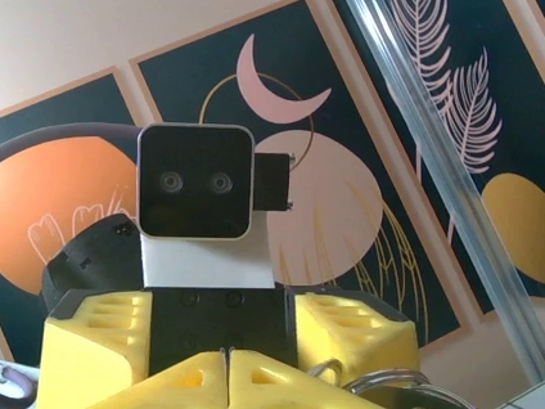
How far away from the viewer does the surface at (94, 192) sit? Tell me briefly. -> The z-distance from the camera to the surface at (94, 192) is 30 inches.
How far away from the viewer does the surface at (133, 97) sit? Tell me briefly. -> The z-distance from the camera to the surface at (133, 97) is 31 inches.
How far away from the viewer does the surface at (426, 154) sit? Tell me briefly. -> The z-distance from the camera to the surface at (426, 154) is 35 inches.
